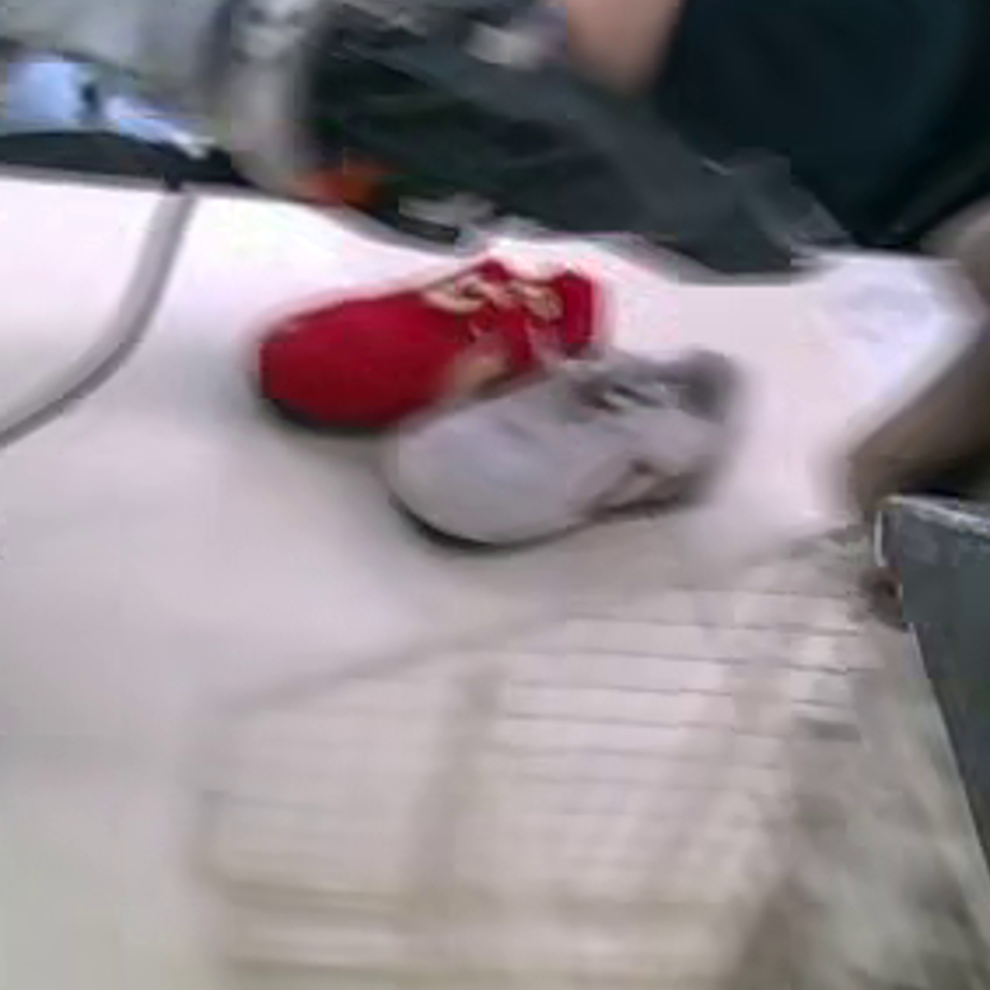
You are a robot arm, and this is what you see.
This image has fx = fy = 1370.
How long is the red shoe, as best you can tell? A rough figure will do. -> 16 centimeters
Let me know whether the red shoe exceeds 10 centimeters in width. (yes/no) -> No
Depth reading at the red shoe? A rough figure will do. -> 61 centimeters
